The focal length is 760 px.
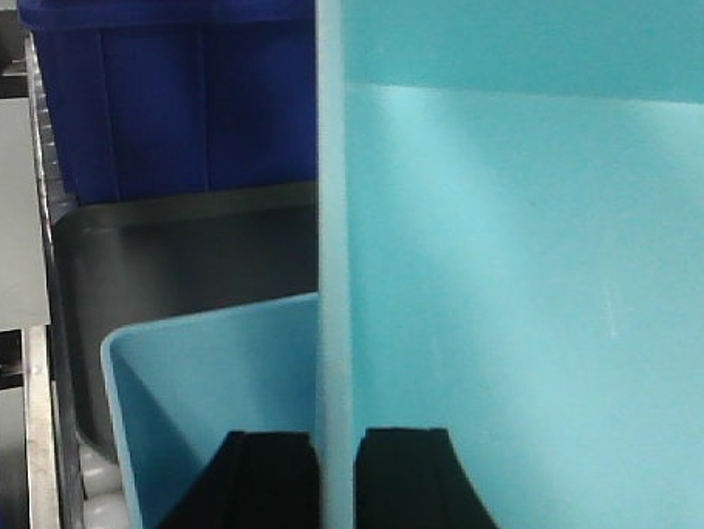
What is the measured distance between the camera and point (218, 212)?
0.593 meters

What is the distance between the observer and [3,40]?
802 millimetres

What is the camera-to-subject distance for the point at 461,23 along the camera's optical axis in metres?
0.245

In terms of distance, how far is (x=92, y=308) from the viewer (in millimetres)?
528

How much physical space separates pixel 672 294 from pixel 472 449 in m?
0.073

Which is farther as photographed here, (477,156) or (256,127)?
(256,127)

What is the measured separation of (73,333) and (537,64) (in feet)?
1.237

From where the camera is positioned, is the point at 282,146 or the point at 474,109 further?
the point at 282,146

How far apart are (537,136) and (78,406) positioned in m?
0.348

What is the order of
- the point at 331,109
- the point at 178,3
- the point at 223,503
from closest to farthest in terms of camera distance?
the point at 223,503, the point at 331,109, the point at 178,3

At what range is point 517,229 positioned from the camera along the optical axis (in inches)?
8.73

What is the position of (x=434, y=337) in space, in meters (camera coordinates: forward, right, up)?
(0.207, 0.022, -0.020)

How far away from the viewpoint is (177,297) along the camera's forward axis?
531mm

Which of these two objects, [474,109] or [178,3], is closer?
[474,109]

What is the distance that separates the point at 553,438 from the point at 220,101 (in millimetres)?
423

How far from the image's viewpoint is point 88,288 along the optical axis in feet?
1.775

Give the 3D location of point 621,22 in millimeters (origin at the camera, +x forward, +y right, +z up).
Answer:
(247, 85, 77)

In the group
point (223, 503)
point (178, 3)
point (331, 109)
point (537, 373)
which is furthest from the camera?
point (178, 3)

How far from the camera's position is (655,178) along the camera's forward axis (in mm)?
230

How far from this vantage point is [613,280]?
21.3 cm

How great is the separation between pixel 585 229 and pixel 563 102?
0.054 meters

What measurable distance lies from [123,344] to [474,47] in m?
0.217

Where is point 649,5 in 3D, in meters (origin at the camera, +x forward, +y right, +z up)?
(0.246, 0.093, 0.082)
